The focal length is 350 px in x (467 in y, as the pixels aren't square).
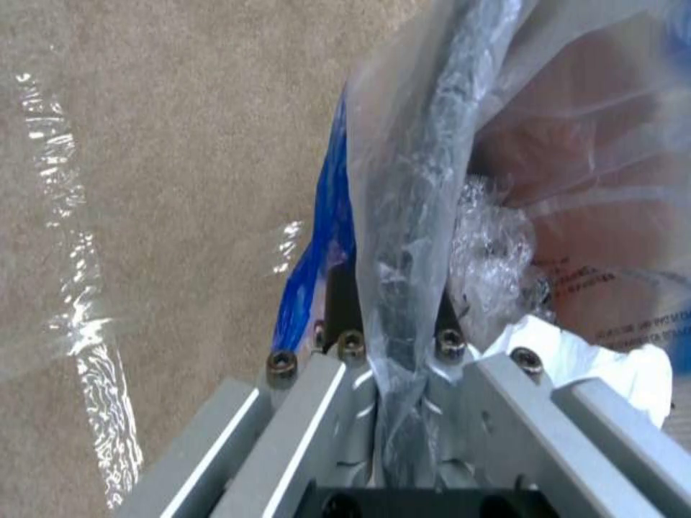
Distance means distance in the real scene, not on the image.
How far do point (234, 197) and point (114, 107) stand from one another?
0.15m

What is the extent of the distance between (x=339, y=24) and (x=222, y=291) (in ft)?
1.06

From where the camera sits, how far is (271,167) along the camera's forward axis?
0.44m

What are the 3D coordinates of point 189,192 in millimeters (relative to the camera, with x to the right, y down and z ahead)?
(-184, -59, 415)

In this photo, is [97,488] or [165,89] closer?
[97,488]

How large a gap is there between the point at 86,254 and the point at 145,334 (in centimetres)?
9.1

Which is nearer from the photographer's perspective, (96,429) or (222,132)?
(96,429)

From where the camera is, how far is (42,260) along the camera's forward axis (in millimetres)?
369

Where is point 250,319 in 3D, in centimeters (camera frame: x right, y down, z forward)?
(-11.2, 5.4, 41.9)

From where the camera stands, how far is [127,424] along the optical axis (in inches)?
14.62

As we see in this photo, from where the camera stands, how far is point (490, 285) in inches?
9.60

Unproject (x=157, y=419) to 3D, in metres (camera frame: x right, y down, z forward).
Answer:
(-0.203, 0.132, 0.380)

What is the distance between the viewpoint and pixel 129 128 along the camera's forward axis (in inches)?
16.00

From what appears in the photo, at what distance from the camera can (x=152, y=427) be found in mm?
377

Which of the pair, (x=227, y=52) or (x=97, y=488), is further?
(x=227, y=52)

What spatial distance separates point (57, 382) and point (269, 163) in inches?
11.34

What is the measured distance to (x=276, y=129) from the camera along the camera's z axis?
0.45m

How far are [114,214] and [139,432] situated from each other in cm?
18.2

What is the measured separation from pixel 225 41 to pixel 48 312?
0.31 metres

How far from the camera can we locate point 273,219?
437 millimetres

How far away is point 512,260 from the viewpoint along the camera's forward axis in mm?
250
